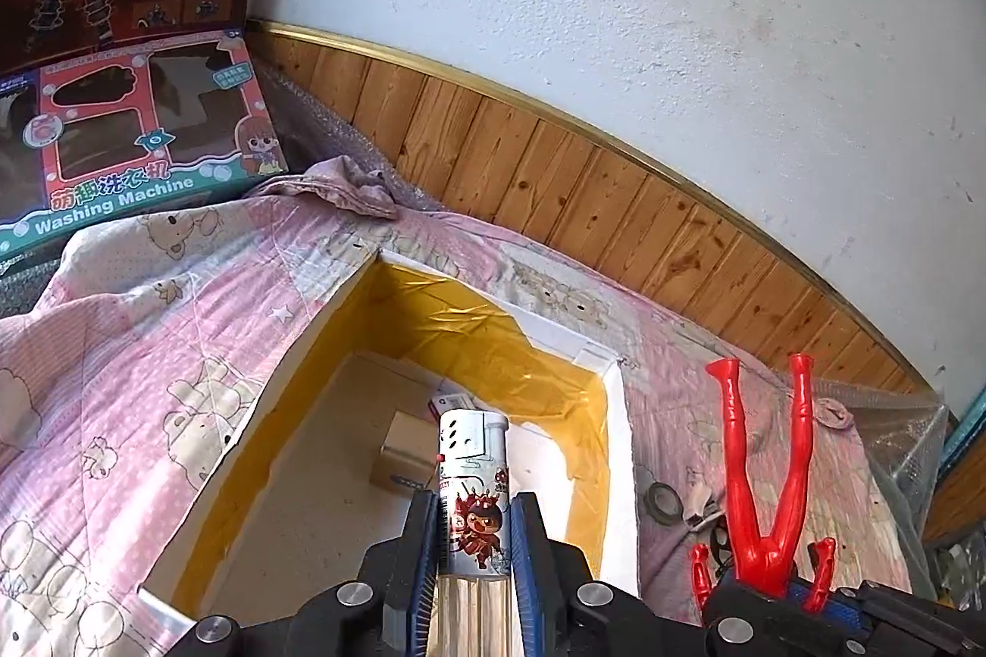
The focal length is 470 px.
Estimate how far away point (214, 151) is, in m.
0.471
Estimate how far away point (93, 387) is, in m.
0.297
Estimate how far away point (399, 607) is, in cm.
7.6
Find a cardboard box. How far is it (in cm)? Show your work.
Position in the image: (403, 467)
Opposite edges: (397, 493), (423, 420)
Apparent size = √((423 − 397)² + (493 − 420)²) = 77 px
Actual size ≈ 5.9 cm
Distance from the camera = focal length × actual size ÷ apparent size = 470 × 5.9 ÷ 77 = 36.0 cm
